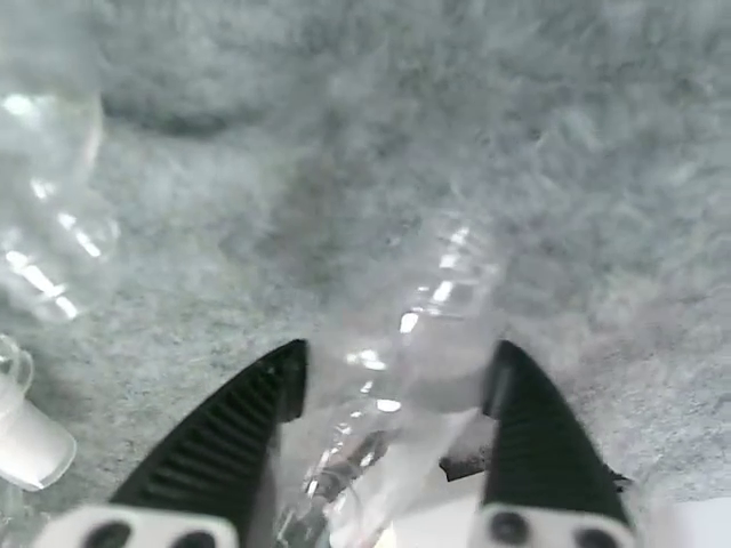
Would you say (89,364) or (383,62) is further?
(89,364)

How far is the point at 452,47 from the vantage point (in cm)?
9.6

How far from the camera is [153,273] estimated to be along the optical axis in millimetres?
121

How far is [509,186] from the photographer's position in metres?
0.118

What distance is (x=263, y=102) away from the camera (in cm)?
9.8

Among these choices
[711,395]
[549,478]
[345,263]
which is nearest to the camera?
[549,478]

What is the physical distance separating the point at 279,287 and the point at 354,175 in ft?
0.119

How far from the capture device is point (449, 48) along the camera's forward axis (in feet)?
0.315

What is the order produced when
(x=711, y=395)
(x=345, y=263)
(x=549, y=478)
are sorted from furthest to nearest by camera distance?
(x=711, y=395)
(x=345, y=263)
(x=549, y=478)

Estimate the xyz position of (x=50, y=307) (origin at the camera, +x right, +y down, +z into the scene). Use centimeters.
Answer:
(-7.7, 0.8, 12.3)

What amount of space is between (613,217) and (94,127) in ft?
0.382

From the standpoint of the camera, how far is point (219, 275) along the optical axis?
12.4 centimetres

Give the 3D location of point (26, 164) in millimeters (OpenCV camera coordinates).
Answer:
(-67, -21, 99)

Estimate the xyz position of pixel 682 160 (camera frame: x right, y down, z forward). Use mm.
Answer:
(71, -27, 119)

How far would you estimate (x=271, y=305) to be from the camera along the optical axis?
0.133m

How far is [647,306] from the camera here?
15.3 centimetres

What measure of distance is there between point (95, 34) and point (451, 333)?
97 mm

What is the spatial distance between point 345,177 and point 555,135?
0.046 m

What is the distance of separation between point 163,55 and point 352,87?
0.110 feet

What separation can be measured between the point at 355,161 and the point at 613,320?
0.096 meters

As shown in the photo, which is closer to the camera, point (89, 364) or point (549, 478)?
point (549, 478)

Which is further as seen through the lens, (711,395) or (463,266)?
(711,395)

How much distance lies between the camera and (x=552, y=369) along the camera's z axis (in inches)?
6.58
